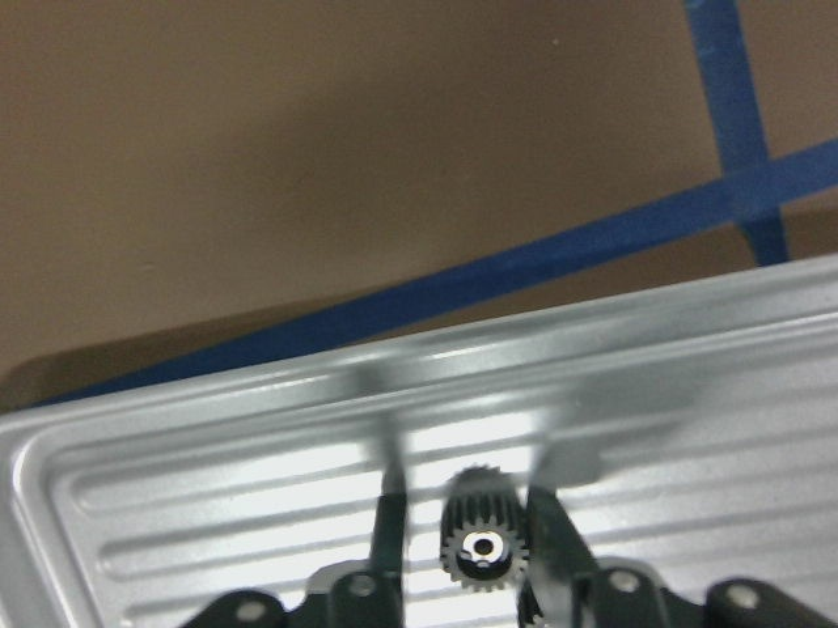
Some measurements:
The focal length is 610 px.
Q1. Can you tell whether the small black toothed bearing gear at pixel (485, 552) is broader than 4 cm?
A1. no

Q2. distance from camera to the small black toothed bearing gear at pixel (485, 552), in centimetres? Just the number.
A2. 14.8

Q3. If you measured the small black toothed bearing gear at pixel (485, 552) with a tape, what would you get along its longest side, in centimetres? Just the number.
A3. 2.9

